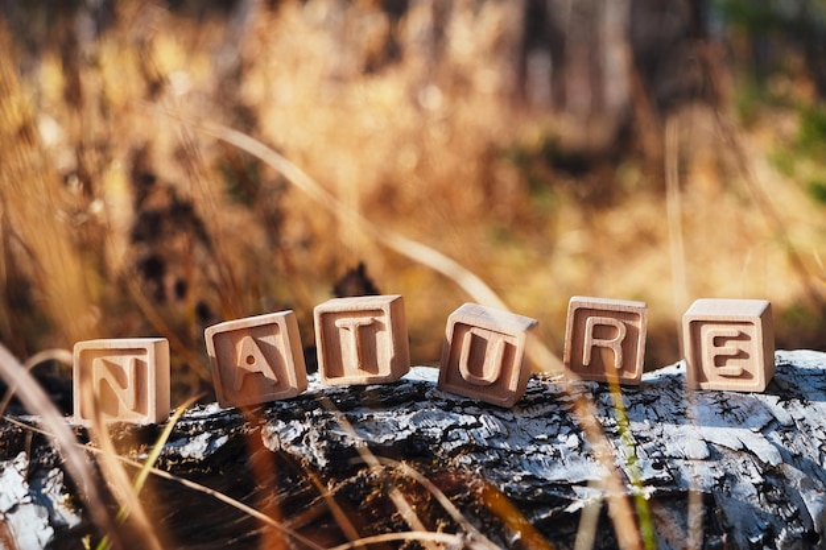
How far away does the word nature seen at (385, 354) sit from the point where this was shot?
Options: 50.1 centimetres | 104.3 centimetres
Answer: 50.1 centimetres
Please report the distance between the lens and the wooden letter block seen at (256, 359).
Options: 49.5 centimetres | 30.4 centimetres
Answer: 49.5 centimetres
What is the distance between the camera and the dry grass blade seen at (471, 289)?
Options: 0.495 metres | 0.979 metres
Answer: 0.495 metres
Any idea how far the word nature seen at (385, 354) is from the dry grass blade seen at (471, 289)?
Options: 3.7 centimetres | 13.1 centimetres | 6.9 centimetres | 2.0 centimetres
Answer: 3.7 centimetres
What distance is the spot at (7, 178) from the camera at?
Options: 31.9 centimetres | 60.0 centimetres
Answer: 60.0 centimetres
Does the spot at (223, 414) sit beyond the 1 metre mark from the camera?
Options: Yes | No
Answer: No
